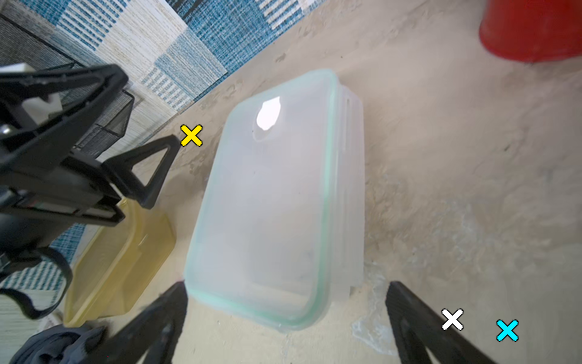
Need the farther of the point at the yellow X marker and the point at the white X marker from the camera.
point at the yellow X marker
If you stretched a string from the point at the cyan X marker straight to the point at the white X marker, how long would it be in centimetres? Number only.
2.5
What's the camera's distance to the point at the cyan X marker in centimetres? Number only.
12.2
